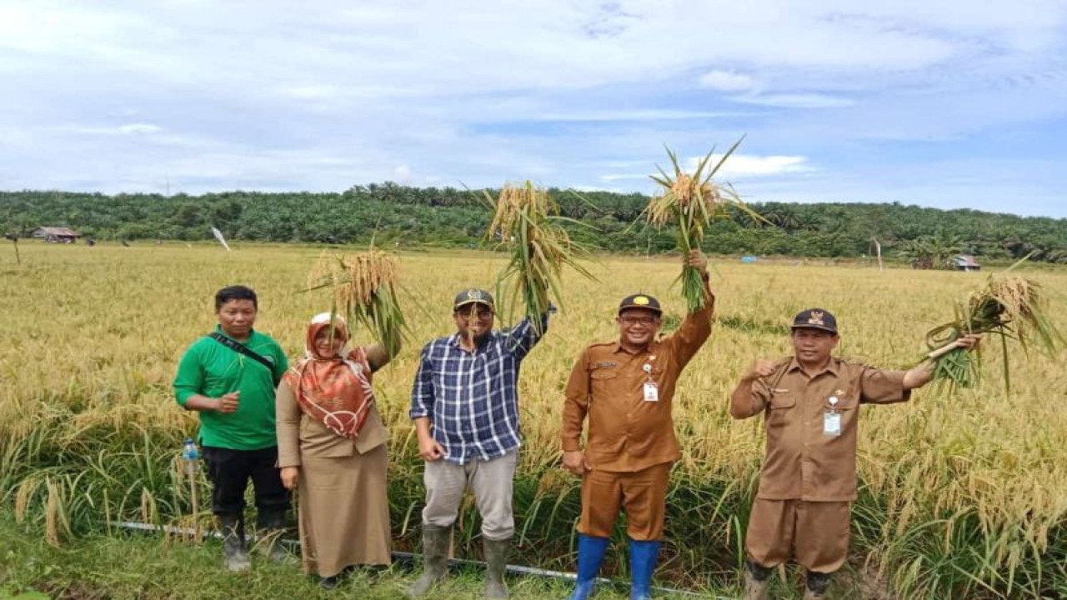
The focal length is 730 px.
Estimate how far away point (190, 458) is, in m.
4.629
